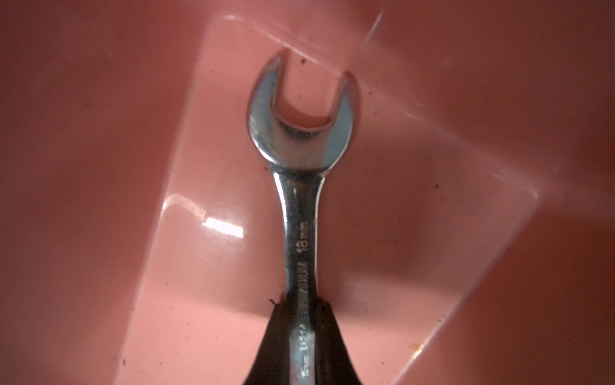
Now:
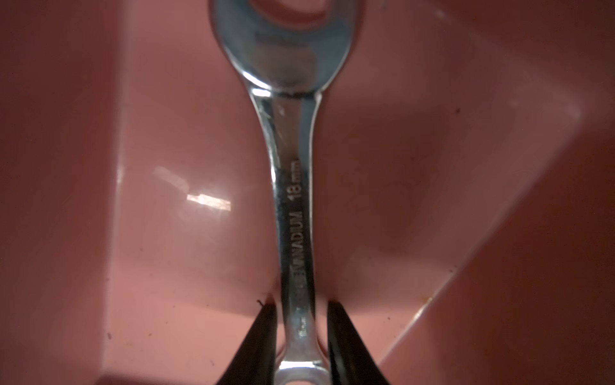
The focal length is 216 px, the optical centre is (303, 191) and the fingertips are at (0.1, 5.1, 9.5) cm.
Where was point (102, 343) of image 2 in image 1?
[116, 369]
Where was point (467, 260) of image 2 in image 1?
[453, 311]
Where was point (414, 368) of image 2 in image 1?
out of view
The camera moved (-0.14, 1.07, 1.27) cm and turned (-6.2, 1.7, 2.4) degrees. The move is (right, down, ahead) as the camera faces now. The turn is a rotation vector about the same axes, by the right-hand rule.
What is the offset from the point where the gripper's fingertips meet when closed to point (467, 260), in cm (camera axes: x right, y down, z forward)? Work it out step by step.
In image 1: (453, 311)
Lens distortion: small
Corrected for the turn = (453, 311) rotated by (6.2, -1.7, -2.4) degrees = (441, 274)
Disparity in x = 441 - 467 = -26 px
Pixels from centre = 441 - 303 = 138 px
Depth = (focal length * move right - pixels from centre * move ahead) / disparity = (216 * (-0.14) - 138 * 1.27) / (-26) = (-30.24 - 175.26) / (-26) = -205.5 / (-26) = 7.9 cm
Right of the camera: about 6.0 cm
Down from the camera: about 2.3 cm
From the fingertips = (right, down, depth) - fingertips = (6.0, 2.3, 7.9) - (0.1, 5.1, 9.5) = (5.9, -2.8, -1.6) cm
Would the fingertips close on that exact spot? no
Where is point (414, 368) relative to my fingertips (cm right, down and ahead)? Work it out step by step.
In image 1: out of view, so can't triangulate
Depth by eye: about 9.5 cm
Right of the camera: about 4.9 cm
Down from the camera: about 7.3 cm
From the fingertips = (right, down, depth) - fingertips = (4.9, 7.3, 9.5) - (0.1, 5.1, 9.5) = (4.8, 2.2, 0.0) cm
Would the fingertips close on that exact spot? no
